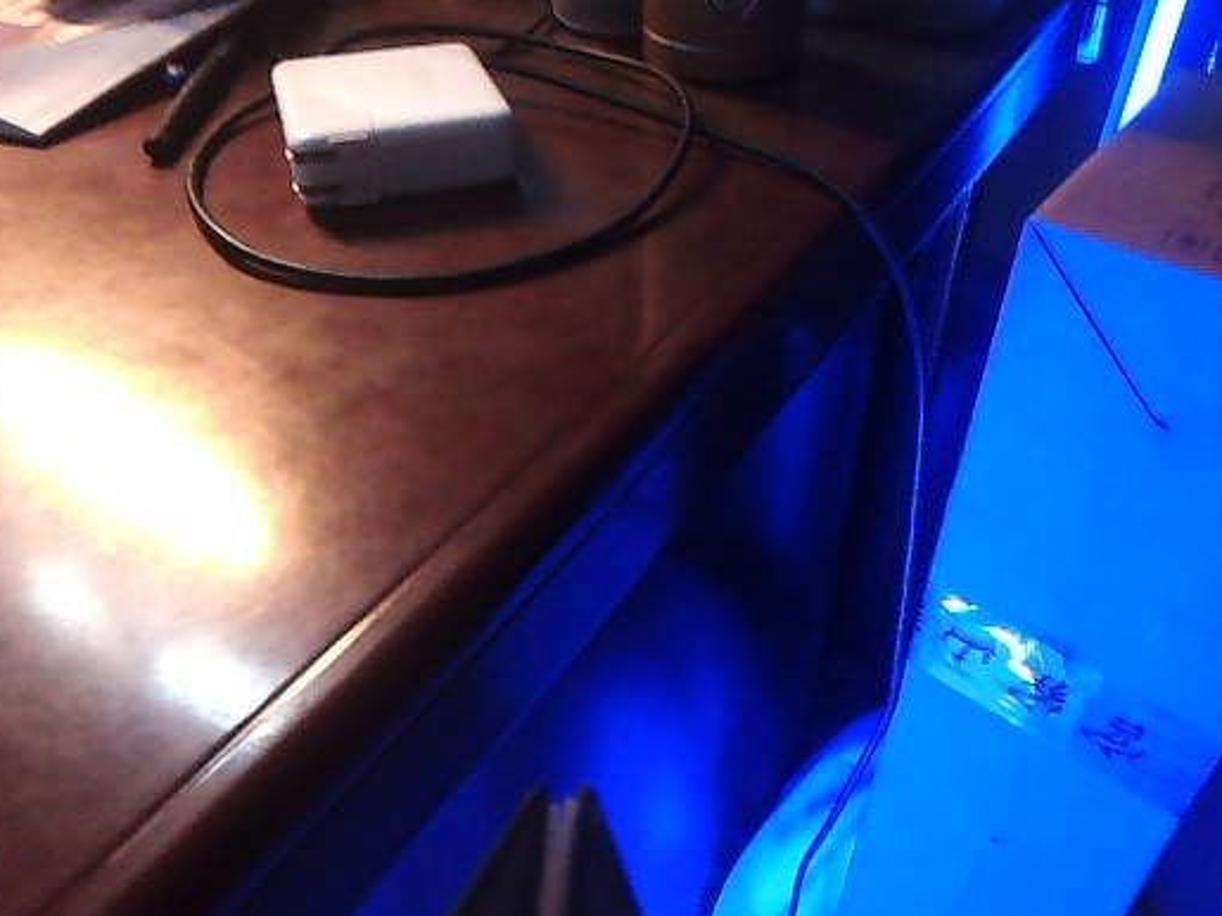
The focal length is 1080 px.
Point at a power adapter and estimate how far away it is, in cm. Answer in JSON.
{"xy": [397, 122], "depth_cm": 38.3}
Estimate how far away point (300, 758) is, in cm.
21.8
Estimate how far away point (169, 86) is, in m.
0.468
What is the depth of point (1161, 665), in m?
0.384
